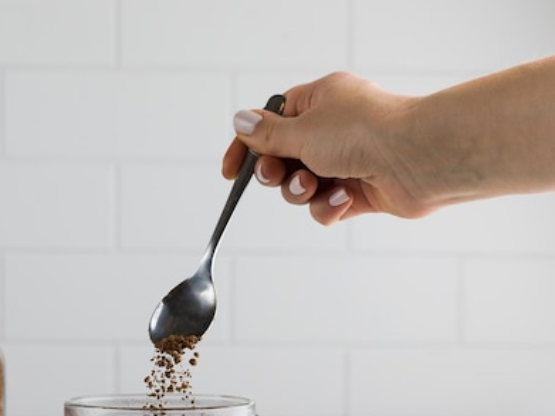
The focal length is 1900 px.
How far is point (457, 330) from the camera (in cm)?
137.8
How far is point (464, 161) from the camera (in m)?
0.956
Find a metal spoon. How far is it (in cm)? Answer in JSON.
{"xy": [200, 286], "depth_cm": 99.8}
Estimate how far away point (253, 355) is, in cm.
137.2
